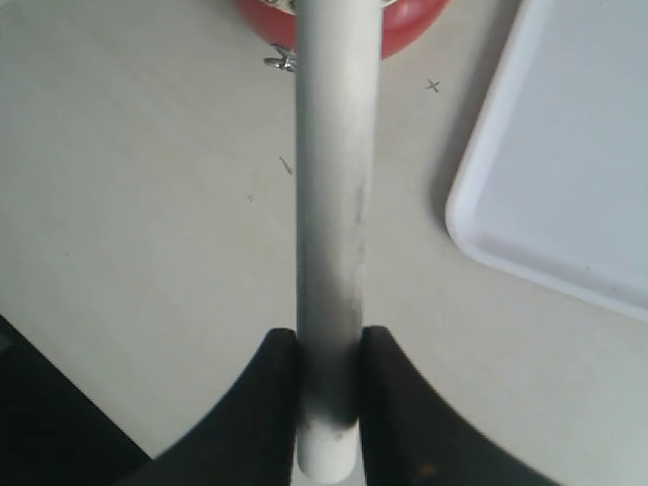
Q: Can you tell if pixel (610, 332) is more than 57 centimetres away from the camera? Yes or no?
A: no
Q: Tell me the distance between the camera and pixel (535, 356).
A: Somewhere near 32.7 centimetres.
Q: Which sits in front relative to the camera, pixel (544, 72) or pixel (137, 390)?
A: Pixel (544, 72), by the look of it.
Q: Let me know the depth of pixel (613, 211).
A: Depth: 31.2 centimetres.
Q: How far do you reckon pixel (435, 363) is from pixel (544, 72)?
A: My estimate is 19.2 centimetres.
Q: From this vantage point, how far off is pixel (435, 363)?
A: About 33.6 centimetres from the camera.
Q: Depth of pixel (21, 158) from the viewer?
A: 36.0 centimetres, roughly.
Q: What's the 3D distance pixel (21, 158) to pixel (610, 332)?
A: About 40.3 centimetres.
